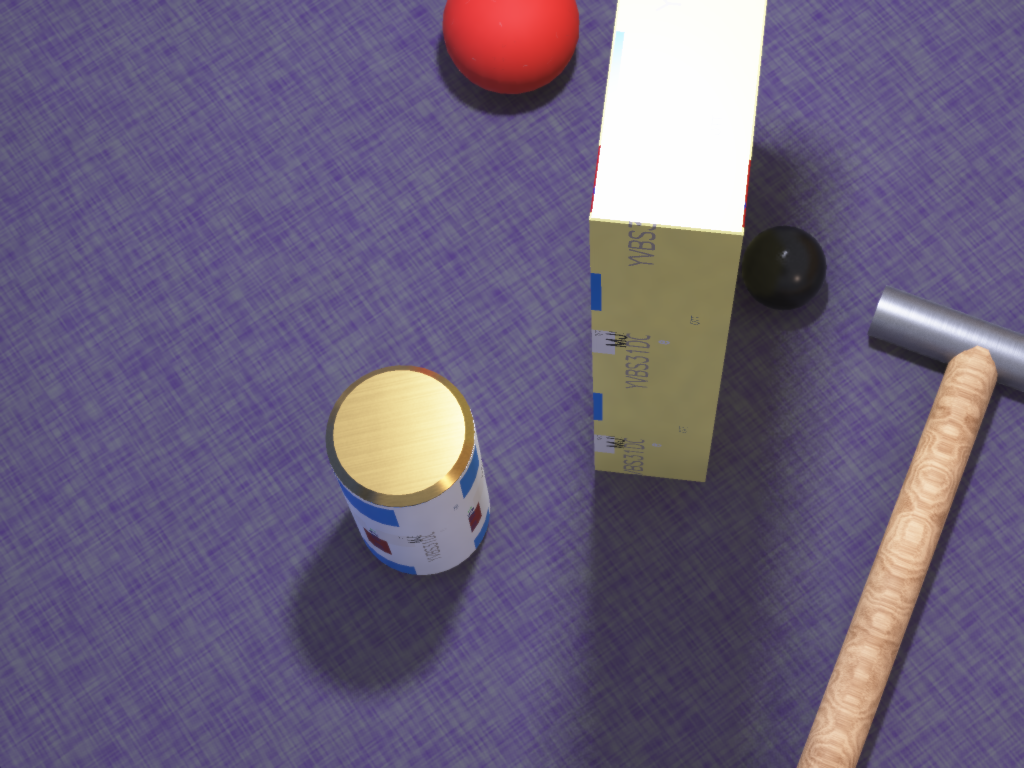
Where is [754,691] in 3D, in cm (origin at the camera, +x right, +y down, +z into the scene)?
(11.6, 14.7, 89.6)

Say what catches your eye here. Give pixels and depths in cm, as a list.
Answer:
- can (410, 468): 81.5 cm
- ball (784, 267): 92.9 cm

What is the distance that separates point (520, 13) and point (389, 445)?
0.265 metres

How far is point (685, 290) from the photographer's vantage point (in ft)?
2.358

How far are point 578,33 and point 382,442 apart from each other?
0.286m

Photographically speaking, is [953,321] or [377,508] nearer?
[377,508]

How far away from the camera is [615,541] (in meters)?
0.926

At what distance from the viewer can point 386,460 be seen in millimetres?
817

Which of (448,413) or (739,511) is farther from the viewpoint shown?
(739,511)

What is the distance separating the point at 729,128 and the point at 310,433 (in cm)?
34.7

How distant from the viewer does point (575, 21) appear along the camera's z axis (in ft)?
3.221

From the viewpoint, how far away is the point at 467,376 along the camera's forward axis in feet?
3.152

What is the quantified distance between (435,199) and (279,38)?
13.4 centimetres

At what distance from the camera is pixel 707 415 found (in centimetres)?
84.4

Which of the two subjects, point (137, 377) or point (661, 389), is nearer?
point (661, 389)

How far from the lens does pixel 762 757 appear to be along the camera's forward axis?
885mm

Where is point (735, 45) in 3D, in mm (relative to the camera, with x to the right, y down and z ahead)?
(83, -125, 694)

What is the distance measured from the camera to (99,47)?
1.041m
